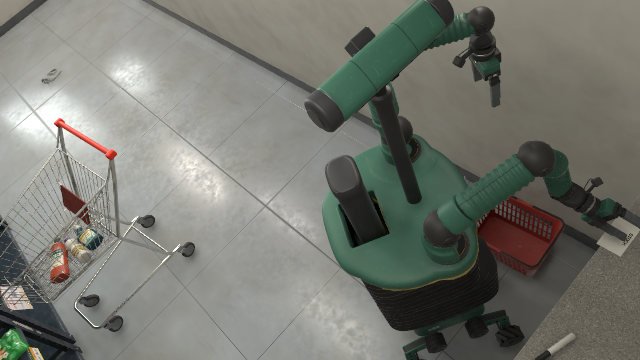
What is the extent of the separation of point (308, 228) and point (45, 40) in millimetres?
4280

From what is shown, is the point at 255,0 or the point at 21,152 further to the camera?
the point at 21,152

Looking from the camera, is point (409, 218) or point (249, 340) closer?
point (409, 218)

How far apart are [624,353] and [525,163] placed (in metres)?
0.647

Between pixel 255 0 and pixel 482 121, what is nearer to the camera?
pixel 482 121

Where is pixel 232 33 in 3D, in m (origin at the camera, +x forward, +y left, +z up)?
(4.049, 0.703, 1.177)

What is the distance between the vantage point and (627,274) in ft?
5.021

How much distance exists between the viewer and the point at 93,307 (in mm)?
3294

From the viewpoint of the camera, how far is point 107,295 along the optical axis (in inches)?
130.37

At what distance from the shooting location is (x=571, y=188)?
1.510 metres

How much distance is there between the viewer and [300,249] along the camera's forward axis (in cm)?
303.1

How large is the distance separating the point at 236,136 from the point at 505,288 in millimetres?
2160

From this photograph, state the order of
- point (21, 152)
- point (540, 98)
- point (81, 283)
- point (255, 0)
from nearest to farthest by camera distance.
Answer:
point (540, 98)
point (255, 0)
point (81, 283)
point (21, 152)

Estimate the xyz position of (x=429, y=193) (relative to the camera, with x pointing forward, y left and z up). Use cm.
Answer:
(163.0, -35.4, -4.4)

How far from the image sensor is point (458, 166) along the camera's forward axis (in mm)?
2892

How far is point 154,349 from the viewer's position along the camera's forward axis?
2974 millimetres

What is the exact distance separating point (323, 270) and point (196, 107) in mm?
1918

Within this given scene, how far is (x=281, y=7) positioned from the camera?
118.93 inches

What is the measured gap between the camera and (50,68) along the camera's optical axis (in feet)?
17.047

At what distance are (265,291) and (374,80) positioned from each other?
2.113 meters

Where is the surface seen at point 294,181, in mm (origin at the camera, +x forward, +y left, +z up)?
(3336, 169, -10)

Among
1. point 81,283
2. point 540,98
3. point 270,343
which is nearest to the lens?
point 540,98

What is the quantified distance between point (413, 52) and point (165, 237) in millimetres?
2731
